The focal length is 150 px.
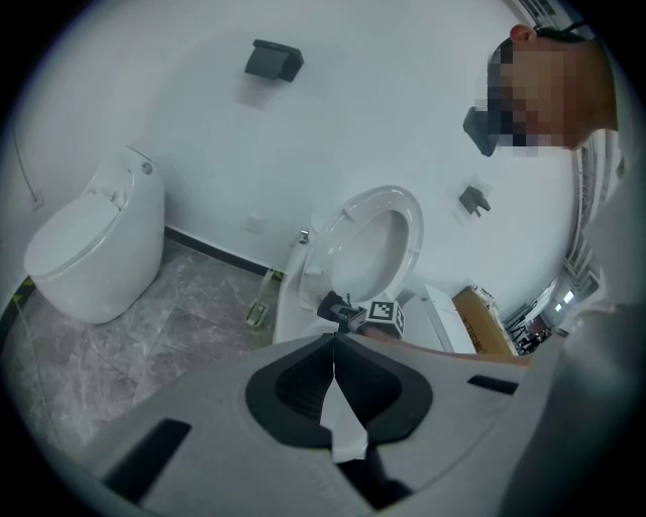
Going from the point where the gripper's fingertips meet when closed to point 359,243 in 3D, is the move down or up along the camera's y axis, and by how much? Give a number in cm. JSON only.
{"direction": "up", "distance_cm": 9.9}

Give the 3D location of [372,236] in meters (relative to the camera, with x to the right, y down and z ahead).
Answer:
(0.136, -0.068, 0.454)

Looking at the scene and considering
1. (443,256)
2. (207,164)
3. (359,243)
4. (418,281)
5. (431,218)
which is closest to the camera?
(359,243)

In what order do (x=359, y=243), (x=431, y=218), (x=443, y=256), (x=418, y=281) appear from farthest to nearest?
(x=418, y=281) > (x=443, y=256) > (x=431, y=218) > (x=359, y=243)

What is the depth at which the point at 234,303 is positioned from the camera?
28.70 inches

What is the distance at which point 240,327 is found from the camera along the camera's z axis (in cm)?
65.8

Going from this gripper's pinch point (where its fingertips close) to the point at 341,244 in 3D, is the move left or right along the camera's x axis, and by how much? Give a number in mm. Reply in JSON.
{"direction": "right", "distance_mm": 29}

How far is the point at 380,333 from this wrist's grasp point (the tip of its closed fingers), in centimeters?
23.9

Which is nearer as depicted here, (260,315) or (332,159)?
(332,159)

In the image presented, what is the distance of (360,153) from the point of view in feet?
1.837

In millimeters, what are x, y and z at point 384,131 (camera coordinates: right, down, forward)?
(228, -522, 498)

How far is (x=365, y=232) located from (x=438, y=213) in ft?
1.982

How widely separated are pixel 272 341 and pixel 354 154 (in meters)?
0.944

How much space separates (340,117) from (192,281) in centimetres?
107.0

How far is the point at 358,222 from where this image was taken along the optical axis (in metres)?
0.388

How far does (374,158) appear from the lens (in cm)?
56.9

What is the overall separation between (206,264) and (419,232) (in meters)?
1.101

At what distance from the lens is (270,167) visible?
57.8 centimetres

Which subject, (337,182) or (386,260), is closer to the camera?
(386,260)

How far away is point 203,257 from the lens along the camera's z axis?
0.808 metres

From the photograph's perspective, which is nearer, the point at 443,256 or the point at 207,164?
the point at 207,164

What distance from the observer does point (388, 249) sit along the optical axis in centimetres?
48.3

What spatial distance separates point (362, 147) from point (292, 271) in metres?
0.568

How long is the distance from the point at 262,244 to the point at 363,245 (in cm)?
59.9

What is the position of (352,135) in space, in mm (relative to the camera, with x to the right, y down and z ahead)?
(98, -496, 513)

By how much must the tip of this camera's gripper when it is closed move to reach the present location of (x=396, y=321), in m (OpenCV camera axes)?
(0.133, 0.078, 0.180)

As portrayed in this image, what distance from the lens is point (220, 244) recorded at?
0.806 metres
